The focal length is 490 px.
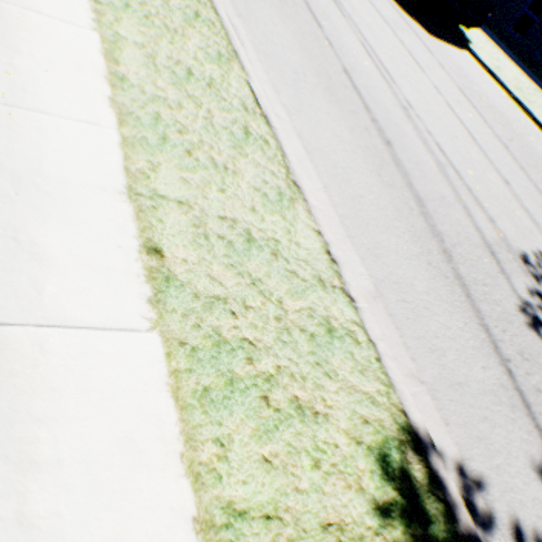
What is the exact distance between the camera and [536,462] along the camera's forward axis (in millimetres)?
4470

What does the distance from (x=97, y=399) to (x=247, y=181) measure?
2939mm

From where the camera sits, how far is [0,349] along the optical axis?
8.65ft

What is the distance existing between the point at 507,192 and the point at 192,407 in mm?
7596

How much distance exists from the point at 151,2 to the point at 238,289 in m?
4.87

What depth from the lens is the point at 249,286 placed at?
4.02 m

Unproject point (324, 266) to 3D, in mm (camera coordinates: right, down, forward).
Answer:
(475, -15, 4714)

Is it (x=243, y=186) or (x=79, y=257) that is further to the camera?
(x=243, y=186)

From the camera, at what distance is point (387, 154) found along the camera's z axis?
7517mm

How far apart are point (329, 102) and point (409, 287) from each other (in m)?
3.63

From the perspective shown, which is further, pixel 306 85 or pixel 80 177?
pixel 306 85

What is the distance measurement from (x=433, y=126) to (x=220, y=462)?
804 cm

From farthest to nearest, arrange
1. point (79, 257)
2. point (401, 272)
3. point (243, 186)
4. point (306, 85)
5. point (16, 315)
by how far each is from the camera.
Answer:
1. point (306, 85)
2. point (401, 272)
3. point (243, 186)
4. point (79, 257)
5. point (16, 315)

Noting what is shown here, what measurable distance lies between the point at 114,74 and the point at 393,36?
891cm

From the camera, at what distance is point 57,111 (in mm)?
4346

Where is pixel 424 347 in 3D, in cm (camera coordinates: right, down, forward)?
(144, 76, 482)

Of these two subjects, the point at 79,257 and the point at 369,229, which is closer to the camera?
the point at 79,257

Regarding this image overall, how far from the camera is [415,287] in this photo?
5.46 meters

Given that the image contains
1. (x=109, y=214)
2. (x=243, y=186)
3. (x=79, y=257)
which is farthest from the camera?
(x=243, y=186)

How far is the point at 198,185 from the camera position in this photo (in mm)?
4615

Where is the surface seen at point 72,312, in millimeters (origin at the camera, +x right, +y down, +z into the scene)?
(-1286, 274, 3039)

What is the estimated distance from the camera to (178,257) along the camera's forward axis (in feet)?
12.6

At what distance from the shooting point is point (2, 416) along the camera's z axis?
2392 millimetres
